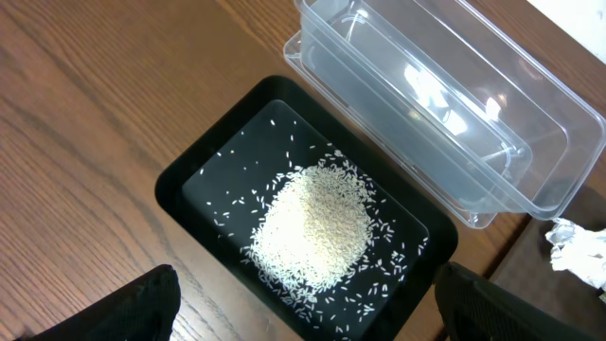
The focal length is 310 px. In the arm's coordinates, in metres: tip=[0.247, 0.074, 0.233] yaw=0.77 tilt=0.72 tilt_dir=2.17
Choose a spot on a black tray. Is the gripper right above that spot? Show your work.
Black tray: pixel (278, 102)
Going straight down, the gripper lands at: (270, 258)
Error right in the image ≈ 0.004 m
Error up in the image ≈ 0.178 m
Image right, in the arm's axes = (cos(yaw), sin(yaw)) = (cos(0.77), sin(0.77)) = (0.718, 0.696)
Image up, in the arm's axes = (-sin(yaw), cos(yaw)) = (-0.696, 0.718)
Move = error right * image right + error up * image up = 0.004 * (0.718, 0.696) + 0.178 * (-0.696, 0.718) = (-0.121, 0.131) m
Target = tip + move = (0.247, 0.074) + (-0.121, 0.131) = (0.126, 0.205) m
Distance to move = sqrt((-0.121)^2 + 0.131^2) = 0.178 m
Lined up (within 0.02 m)? 0.178 >= 0.02, so no
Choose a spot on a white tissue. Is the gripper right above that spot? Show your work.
White tissue: pixel (579, 244)
Going straight down, the gripper lands at: (270, 258)
Error right in the image ≈ 0.348 m
Error up in the image ≈ 0.016 m
Image right, in the arm's axes = (cos(yaw), sin(yaw)) = (cos(0.77), sin(0.77)) = (0.718, 0.696)
Image up, in the arm's axes = (-sin(yaw), cos(yaw)) = (-0.696, 0.718)
Move = error right * image right + error up * image up = 0.348 * (0.718, 0.696) + 0.016 * (-0.696, 0.718) = (0.239, 0.254) m
Target = tip + move = (0.247, 0.074) + (0.239, 0.254) = (0.486, 0.328) m
Distance to move = sqrt(0.239^2 + 0.254^2) = 0.349 m
Lined up (within 0.02 m)? 0.349 >= 0.02, so no
